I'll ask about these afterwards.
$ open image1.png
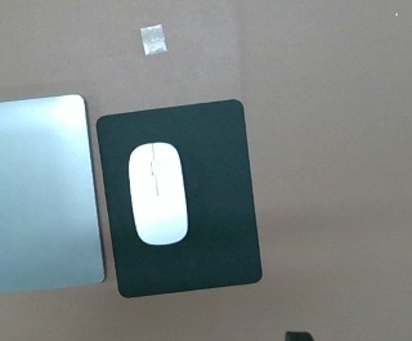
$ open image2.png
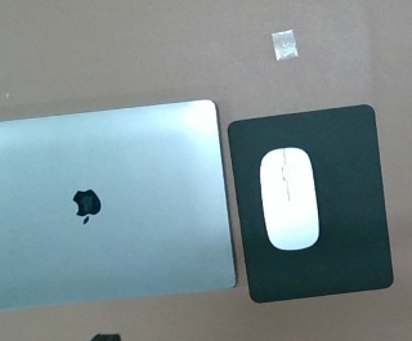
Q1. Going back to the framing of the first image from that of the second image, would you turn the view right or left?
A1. Right.

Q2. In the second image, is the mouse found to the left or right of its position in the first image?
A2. Right.

